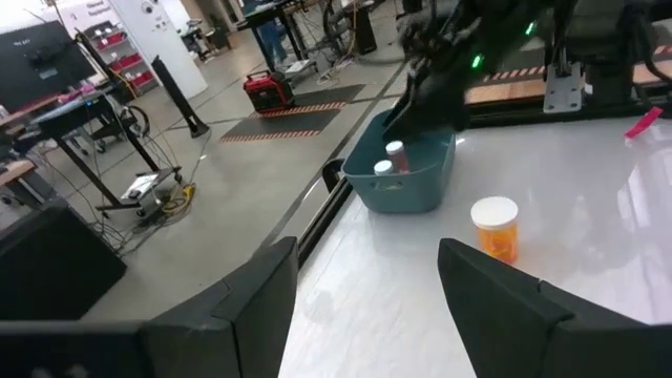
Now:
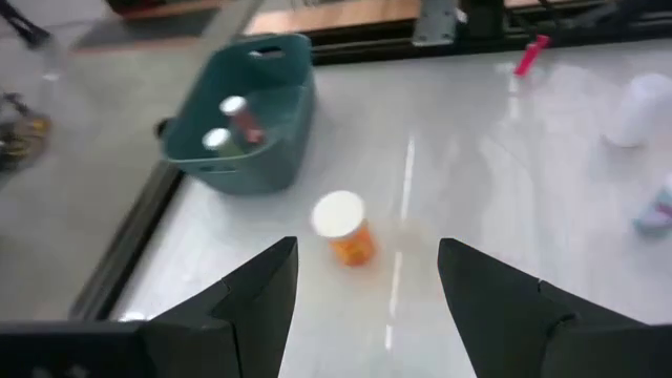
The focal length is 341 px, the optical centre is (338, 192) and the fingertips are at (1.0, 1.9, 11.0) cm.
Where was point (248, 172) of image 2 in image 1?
[408, 188]
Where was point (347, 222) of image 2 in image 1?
[501, 214]
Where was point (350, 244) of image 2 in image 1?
[501, 234]
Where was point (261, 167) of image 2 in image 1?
[419, 185]
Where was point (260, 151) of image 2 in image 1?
[421, 171]
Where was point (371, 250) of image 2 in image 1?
[515, 252]
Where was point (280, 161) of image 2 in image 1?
[434, 183]
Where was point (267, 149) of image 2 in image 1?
[428, 169]
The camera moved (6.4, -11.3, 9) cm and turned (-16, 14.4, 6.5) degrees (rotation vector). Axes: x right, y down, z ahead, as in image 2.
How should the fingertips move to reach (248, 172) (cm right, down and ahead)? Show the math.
Match in image 1: (408, 188)
Lens distortion: small
Without the rotation = (408, 188) rotated by (16, -14.4, -6.5) degrees = (316, 87)
Parallax in y = 87 - 172 = -85 px
Pixels from centre = 87 - 192 = -105 px
Depth = (focal length * move down - pixels from centre * move ahead) / parallax = (341 * (-11.3) - (-105) * 9) / (-85) = (-3853.3 - (-945)) / (-85) = -2908.3 / (-85) = 34.2 cm
Right of the camera = (x - centre x) * depth / focal length = (248 - 338) * 34.2 / 341 = -9.0 cm
Down from the camera = (y - centre y) * depth / focal length = (172 - 192) * 34.2 / 341 = -2.0 cm
From the fingertips = (right, down, depth) - fingertips = (-9.0, -2.0, 34.2) - (1.0, 1.9, 11.0) = (-10.0, -3.9, 23.2) cm
Between the fingers? no
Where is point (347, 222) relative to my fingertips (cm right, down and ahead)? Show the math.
Match in image 1: (501, 214)
Lens distortion: small
Without the rotation = (501, 214) rotated by (16, -14.4, -6.5) degrees = (404, 106)
Parallax in y = 106 - 222 = -116 px
Pixels from centre = 106 - 192 = -86 px
Depth = (focal length * move down - pixels from centre * move ahead) / parallax = (341 * (-11.3) - (-86) * 9) / (-116) = (-3853.3 - (-774)) / (-116) = -3079.3 / (-116) = 26.5 cm
Right of the camera = (x - centre x) * depth / focal length = (347 - 338) * 26.5 / 341 = 0.7 cm
Down from the camera = (y - centre y) * depth / focal length = (222 - 192) * 26.5 / 341 = 2.3 cm
From the fingertips = (right, down, depth) - fingertips = (0.7, 2.3, 26.5) - (1.0, 1.9, 11.0) = (-0.3, 0.4, 15.5) cm
Between the fingers? no
